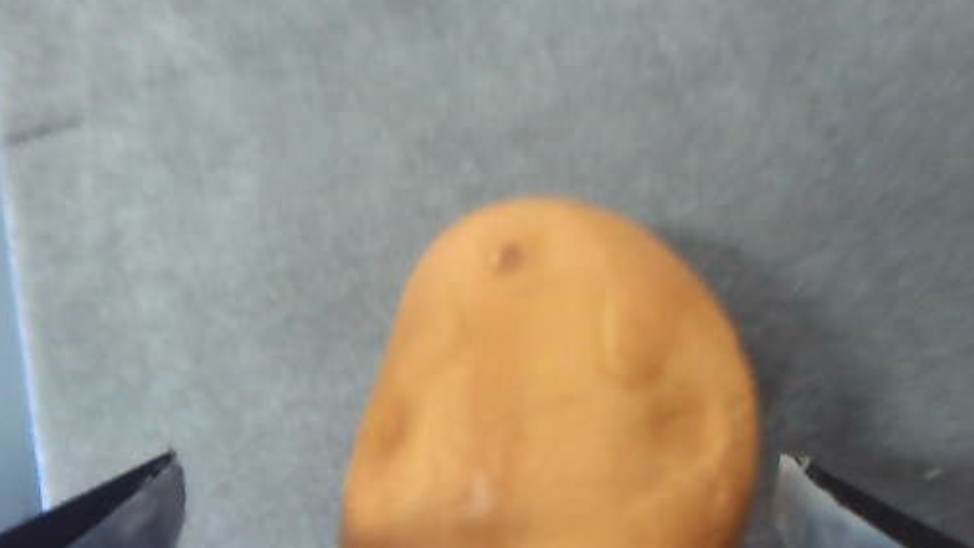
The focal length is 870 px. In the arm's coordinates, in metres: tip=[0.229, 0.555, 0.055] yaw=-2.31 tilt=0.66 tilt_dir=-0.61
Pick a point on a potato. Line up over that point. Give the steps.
Potato: pixel (548, 467)
Where the gripper would land: (496, 477)
Error right in the picture ~ 0.009 m
Error up in the picture ~ 0.000 m
Picture right, in the arm's axes = (cos(yaw), sin(yaw)) = (cos(-2.31), sin(-2.31)) = (-0.674, -0.739)
Picture up, in the arm's axes = (-sin(yaw), cos(yaw)) = (0.739, -0.674)
Move = error right * picture right + error up * picture up = 0.009 * (-0.674, -0.739) + 0.000 * (0.739, -0.674) = (-0.006, -0.007) m
Goal = tip + move = (0.229, 0.555) + (-0.006, -0.007) = (0.223, 0.548) m
Distance to move = sqrt((-0.006)**2 + (-0.007)**2) = 0.009 m
Lined up already (within 0.02 m)? 0.009 < 0.02, so yes
